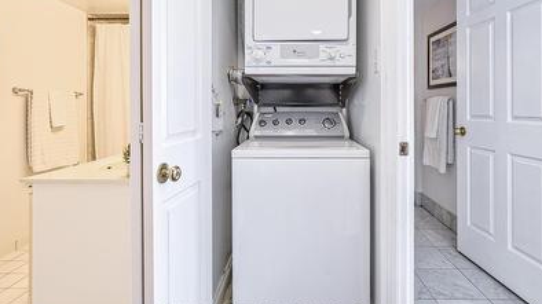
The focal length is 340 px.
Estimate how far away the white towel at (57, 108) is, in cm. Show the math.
Endpoints: (56, 91), (58, 130)
Real span ≈ 37.0 cm
Span in the image = √((58 − 56)² + (130 − 91)²) = 39 px
Depth = focal length × real span ÷ span in the image = 340 × 37.0 ÷ 39 = 322.6 cm
